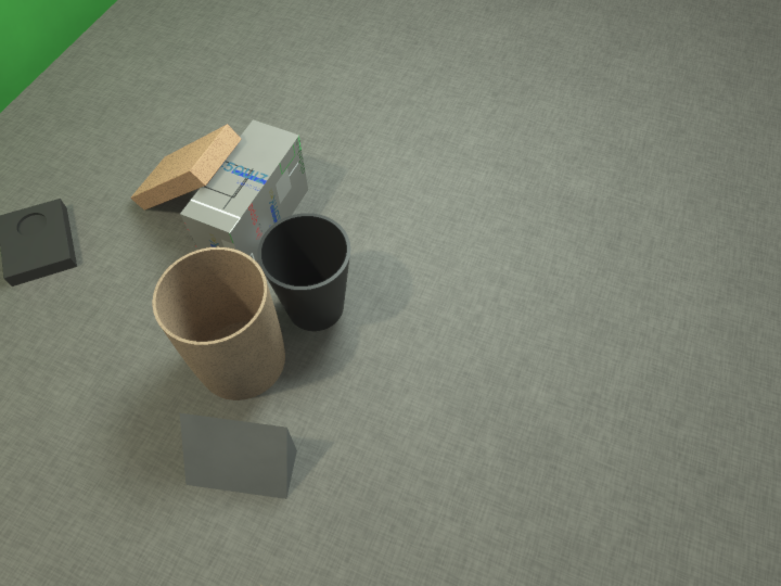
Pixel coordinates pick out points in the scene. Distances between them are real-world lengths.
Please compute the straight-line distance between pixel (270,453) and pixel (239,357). 8 centimeters
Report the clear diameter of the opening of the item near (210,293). 8 centimeters
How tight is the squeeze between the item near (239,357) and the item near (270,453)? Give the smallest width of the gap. 3 centimeters
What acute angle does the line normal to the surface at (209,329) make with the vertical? 85°
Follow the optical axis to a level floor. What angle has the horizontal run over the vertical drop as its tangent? 31°
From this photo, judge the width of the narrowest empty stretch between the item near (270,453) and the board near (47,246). 23 centimeters
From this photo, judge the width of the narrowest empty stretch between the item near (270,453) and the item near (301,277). 10 centimeters
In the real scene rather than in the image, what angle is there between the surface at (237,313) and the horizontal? 87°
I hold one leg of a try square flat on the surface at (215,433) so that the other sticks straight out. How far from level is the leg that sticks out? 34°
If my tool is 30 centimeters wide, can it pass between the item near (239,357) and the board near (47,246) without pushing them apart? no
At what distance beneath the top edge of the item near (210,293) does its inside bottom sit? 12 centimeters
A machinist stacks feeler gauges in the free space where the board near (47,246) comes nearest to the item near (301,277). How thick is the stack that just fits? 21 centimeters
